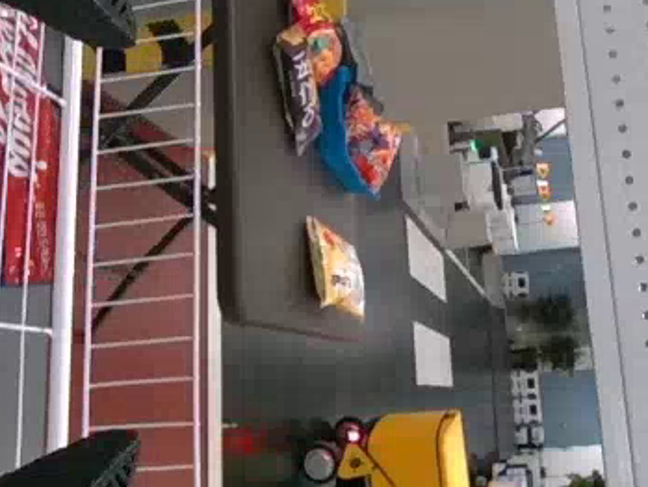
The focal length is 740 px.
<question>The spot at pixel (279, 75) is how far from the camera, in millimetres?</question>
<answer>1489 mm</answer>
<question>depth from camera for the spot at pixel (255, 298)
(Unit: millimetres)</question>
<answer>1266 mm</answer>
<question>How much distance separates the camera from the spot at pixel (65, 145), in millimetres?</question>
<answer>538 mm</answer>
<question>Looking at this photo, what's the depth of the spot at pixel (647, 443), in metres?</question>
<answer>0.360 m</answer>
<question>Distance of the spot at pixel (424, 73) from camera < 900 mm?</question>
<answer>no</answer>
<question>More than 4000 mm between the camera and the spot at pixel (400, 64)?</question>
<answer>no</answer>
